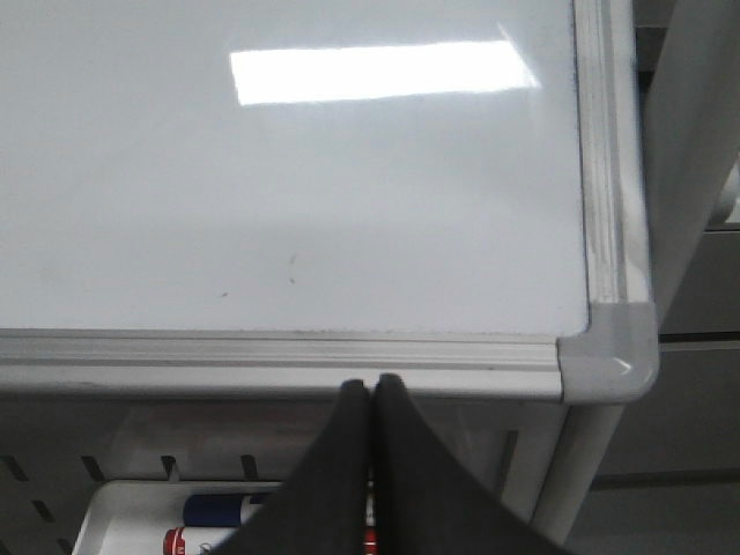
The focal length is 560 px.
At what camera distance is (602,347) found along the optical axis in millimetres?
195

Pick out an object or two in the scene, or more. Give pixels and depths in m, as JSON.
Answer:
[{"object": "white tray", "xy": [172, 519], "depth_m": 0.298}]

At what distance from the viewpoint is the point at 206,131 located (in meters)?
0.21

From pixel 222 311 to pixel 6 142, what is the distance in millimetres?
98

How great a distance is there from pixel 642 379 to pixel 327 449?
146 millimetres

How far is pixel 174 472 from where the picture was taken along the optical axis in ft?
1.02

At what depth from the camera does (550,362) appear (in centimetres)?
19.3

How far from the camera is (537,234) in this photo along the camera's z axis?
0.20 m

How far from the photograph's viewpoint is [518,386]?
193mm

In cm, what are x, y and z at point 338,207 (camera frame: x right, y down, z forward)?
(-1.3, -2.1, 20.5)

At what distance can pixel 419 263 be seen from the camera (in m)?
0.20

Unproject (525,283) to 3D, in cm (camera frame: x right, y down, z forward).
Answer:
(5.4, 0.7, 20.2)

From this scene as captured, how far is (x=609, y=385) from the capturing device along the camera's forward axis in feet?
0.63

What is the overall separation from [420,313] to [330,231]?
44 mm

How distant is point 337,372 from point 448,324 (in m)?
0.04
